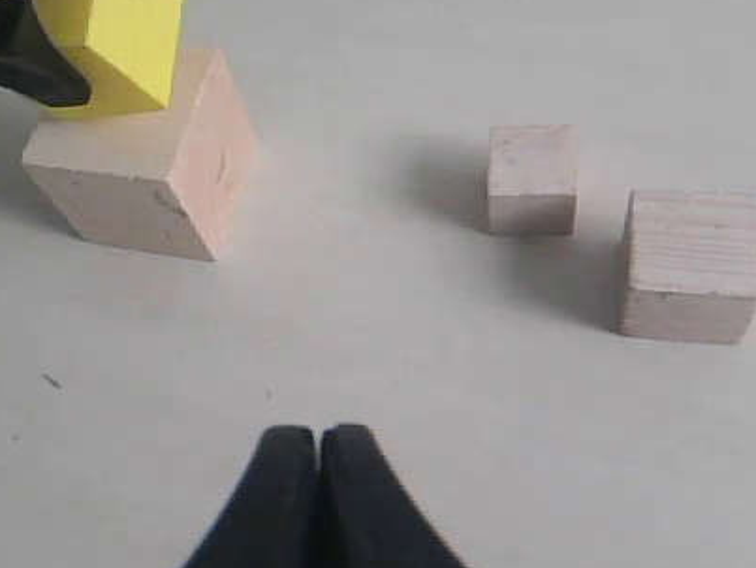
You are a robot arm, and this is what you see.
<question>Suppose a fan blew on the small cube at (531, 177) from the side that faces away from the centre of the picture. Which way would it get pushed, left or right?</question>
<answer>left</answer>
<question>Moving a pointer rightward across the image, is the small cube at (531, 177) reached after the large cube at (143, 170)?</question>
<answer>yes</answer>
